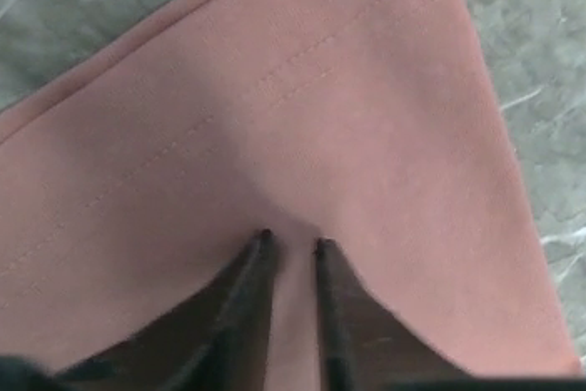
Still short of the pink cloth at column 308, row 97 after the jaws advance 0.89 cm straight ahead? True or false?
true
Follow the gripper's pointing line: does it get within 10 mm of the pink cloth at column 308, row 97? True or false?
false
